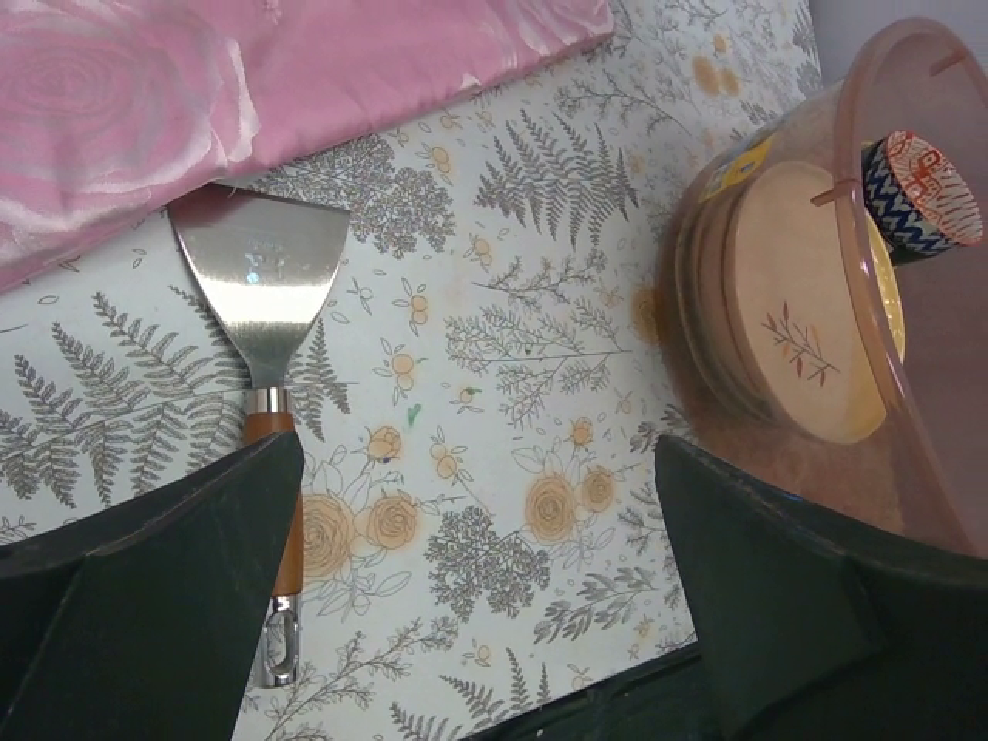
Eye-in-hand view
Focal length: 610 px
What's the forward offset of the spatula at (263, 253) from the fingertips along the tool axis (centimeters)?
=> 14.7 cm in the pointing direction.
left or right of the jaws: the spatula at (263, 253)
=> Should be left.
